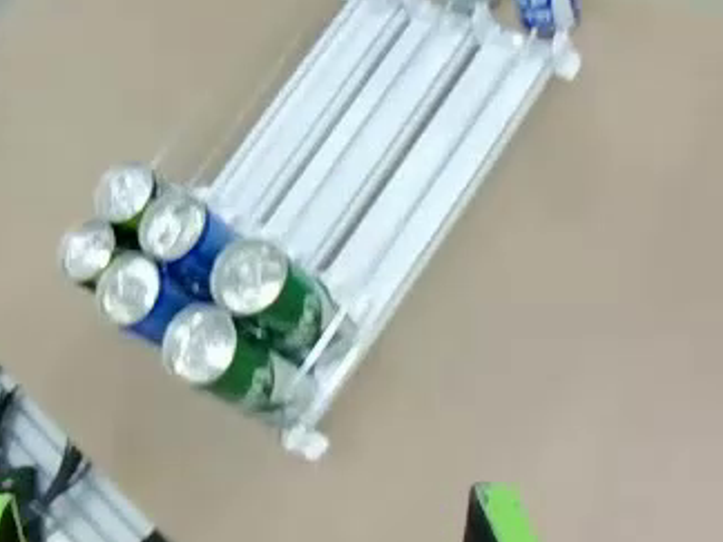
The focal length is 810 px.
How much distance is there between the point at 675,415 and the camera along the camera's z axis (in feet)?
1.694

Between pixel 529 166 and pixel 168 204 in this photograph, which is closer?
pixel 168 204

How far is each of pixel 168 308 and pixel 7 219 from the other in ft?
1.230

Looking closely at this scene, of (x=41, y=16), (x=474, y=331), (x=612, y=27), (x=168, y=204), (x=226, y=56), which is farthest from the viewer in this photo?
(x=41, y=16)

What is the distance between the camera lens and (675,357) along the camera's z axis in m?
0.530

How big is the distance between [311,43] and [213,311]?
340mm

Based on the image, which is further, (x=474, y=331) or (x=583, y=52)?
(x=583, y=52)

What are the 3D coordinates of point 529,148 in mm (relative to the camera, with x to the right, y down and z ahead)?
(133, -95, 625)

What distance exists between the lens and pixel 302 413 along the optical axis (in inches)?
23.09

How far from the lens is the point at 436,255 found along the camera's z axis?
620 mm

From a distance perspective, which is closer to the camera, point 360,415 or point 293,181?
point 360,415

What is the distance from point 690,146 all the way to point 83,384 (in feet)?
1.787

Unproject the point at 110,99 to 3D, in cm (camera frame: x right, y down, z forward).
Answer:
(-26.1, -18.1, 81.4)

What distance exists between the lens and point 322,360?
58.5cm

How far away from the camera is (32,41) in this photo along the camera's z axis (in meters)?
0.910

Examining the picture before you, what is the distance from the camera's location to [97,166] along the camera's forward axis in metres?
0.785

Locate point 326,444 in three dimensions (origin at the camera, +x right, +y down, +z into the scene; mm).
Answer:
(-24, 129, 594)

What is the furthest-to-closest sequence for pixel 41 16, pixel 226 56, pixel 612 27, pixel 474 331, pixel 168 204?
pixel 41 16, pixel 226 56, pixel 612 27, pixel 474 331, pixel 168 204

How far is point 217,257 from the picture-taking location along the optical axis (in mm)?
513

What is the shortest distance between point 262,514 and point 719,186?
41.7 centimetres

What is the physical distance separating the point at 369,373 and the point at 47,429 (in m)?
0.460

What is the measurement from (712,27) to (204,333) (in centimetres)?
46.5

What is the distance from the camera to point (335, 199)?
0.663 m
